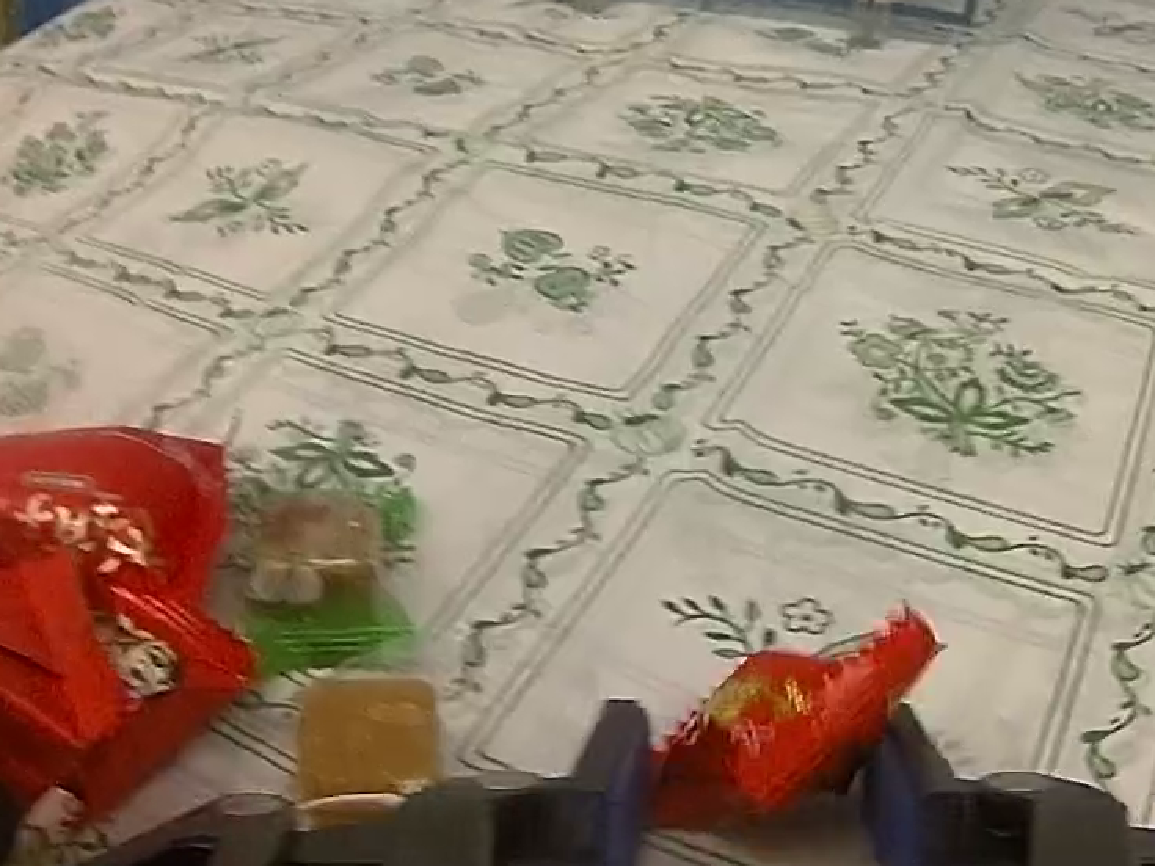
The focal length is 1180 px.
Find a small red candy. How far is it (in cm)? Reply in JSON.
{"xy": [780, 727], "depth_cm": 13.2}
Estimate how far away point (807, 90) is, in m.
0.360
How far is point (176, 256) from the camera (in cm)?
28.5
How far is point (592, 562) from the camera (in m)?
0.205
